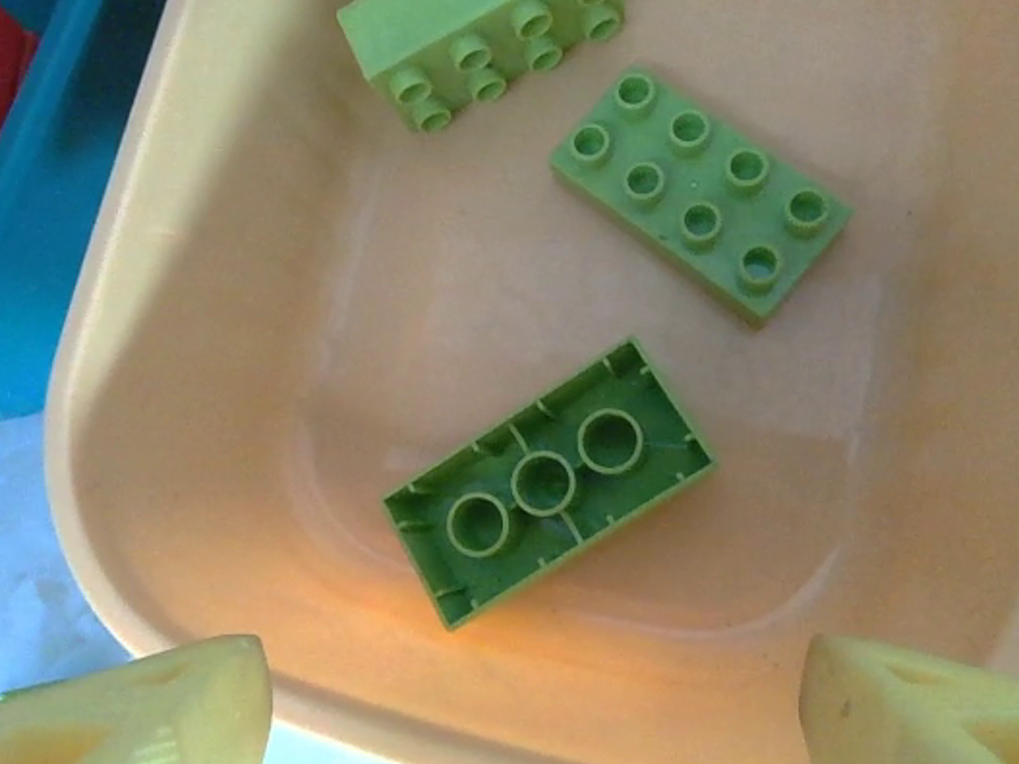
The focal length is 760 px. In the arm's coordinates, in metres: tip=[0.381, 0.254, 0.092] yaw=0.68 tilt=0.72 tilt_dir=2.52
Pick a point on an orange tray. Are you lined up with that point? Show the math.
Orange tray: pixel (165, 401)
Going straight down, the gripper lands at: (613, 630)
Gap right in the picture ≈ -0.084 m
Gap up in the picture ≈ 0.046 m
Picture right, in the arm's axes = (cos(yaw), sin(yaw)) = (cos(0.68), sin(0.68)) = (0.778, 0.629)
Picture up, in the arm's axes = (-sin(yaw), cos(yaw)) = (-0.629, 0.778)
Move = gap right · picture right + gap up · picture up = -0.084 · (0.778, 0.629) + 0.046 · (-0.629, 0.778) = (-0.094, -0.017) m
Goal = tip + move = (0.381, 0.254) + (-0.094, -0.017) = (0.287, 0.237) m
Distance to move = √((-0.094)² + (-0.017)²) = 0.096 m
Lined up (within 0.02 m)? 0.096 ≥ 0.02, so no
